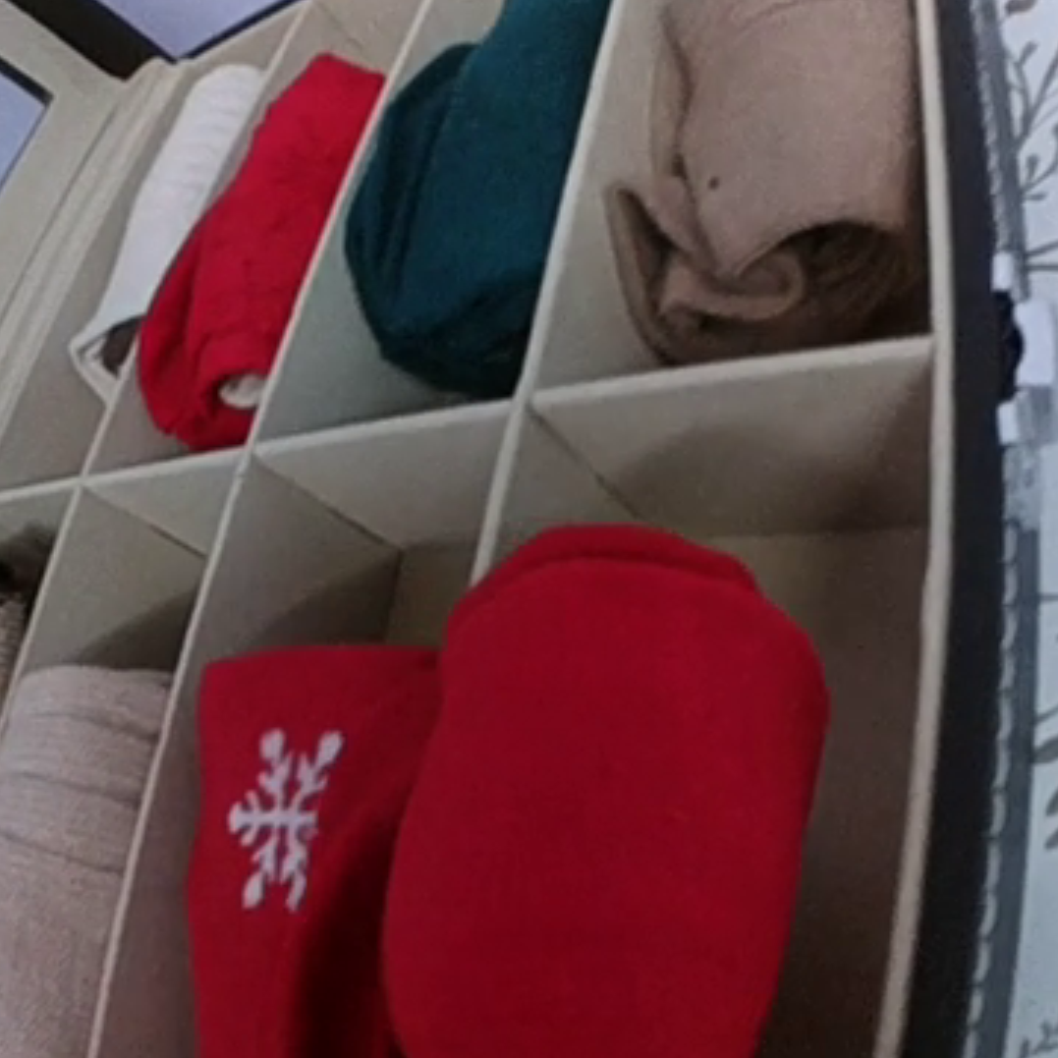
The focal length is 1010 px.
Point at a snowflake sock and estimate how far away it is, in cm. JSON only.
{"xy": [593, 894], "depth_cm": 7.4}
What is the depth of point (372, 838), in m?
0.119
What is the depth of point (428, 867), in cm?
8.0
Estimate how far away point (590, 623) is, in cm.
8.6
